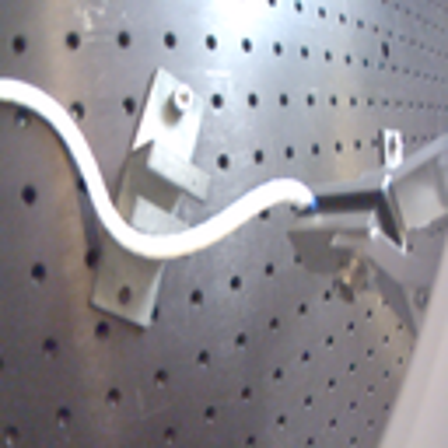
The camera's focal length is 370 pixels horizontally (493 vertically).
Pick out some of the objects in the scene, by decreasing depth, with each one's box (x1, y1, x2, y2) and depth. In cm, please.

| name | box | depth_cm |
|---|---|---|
| metal bolt | [172, 84, 192, 116] | 15.8 |
| metal bracket | [91, 70, 210, 326] | 12.9 |
| white cable | [0, 77, 315, 259] | 11.8 |

